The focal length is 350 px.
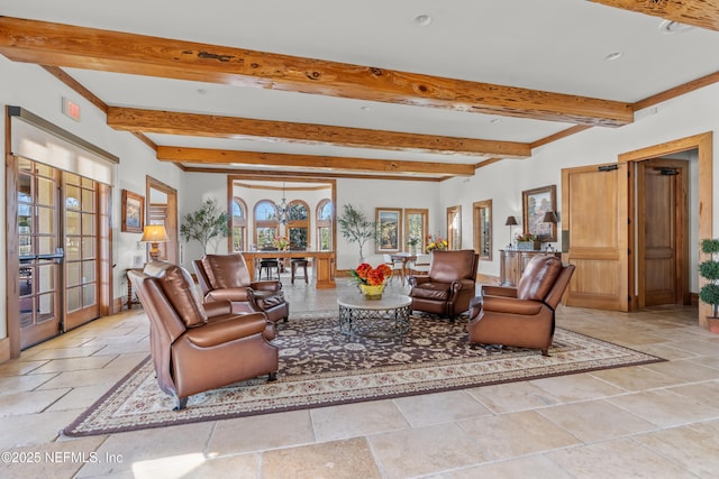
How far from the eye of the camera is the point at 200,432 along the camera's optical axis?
2.01 metres

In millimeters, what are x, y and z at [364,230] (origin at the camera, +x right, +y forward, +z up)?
(146, 10133, 260)

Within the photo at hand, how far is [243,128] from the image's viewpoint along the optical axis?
5.36 m

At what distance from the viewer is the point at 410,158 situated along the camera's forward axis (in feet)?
27.1

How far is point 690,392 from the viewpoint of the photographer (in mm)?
2484

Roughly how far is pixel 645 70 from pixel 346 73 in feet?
10.7

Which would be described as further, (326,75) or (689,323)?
(689,323)

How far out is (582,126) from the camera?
5.63m

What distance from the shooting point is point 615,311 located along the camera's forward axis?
206 inches

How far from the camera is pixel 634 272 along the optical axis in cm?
523

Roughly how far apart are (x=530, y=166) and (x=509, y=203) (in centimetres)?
97

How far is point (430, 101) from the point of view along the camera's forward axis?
4.00 m

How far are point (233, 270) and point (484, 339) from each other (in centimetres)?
302

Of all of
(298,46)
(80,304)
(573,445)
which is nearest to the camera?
(573,445)

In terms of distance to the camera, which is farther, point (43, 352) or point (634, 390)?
point (43, 352)

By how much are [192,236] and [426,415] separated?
27.0 feet

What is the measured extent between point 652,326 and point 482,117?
3573 millimetres

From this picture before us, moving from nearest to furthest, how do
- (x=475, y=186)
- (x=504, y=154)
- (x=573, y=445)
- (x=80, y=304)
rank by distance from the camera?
(x=573, y=445), (x=80, y=304), (x=504, y=154), (x=475, y=186)

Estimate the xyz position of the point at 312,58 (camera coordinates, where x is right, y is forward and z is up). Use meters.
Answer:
(-0.47, 3.50, 1.81)

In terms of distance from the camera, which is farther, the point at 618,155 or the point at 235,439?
the point at 618,155

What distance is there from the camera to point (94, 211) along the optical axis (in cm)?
477

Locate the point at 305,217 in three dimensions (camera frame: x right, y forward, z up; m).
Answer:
(-2.26, 14.49, 0.93)

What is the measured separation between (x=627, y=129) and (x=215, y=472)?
631cm
